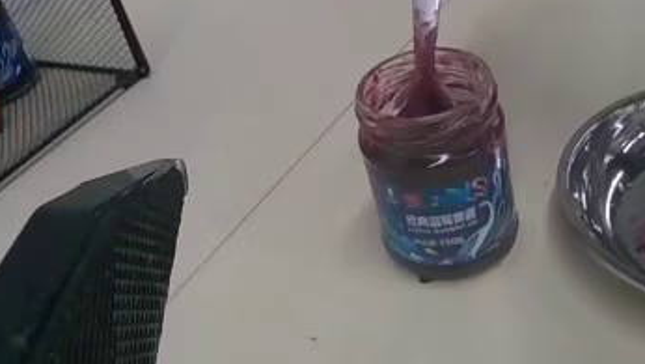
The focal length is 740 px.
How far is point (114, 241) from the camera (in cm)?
7.7
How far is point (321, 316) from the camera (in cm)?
28.9
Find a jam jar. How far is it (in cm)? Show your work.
Location: (439, 168)
Endpoints: (370, 173), (505, 155)
Size in the image = √((505 − 370)² + (173 − 155)²) = 136 px
True size ≈ 5.1 cm
Depth = focal length × true size ÷ size in the image = 740 × 5.1 ÷ 136 = 27.7 cm
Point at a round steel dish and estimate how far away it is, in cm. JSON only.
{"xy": [621, 174], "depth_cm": 30.6}
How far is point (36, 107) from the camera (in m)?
0.48
